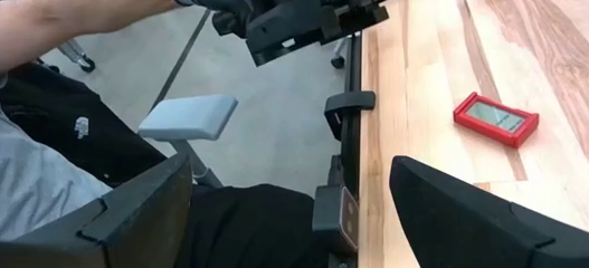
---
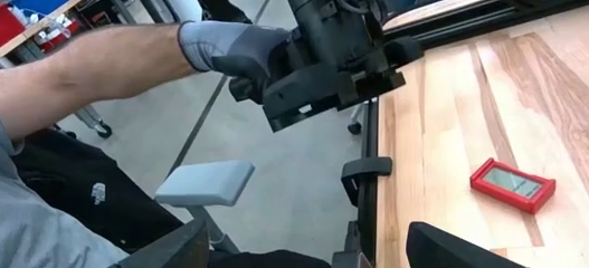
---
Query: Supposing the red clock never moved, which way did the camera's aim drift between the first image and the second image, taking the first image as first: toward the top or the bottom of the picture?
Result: The top
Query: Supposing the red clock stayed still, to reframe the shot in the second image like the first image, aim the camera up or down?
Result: Down
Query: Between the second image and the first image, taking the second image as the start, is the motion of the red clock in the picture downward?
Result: No
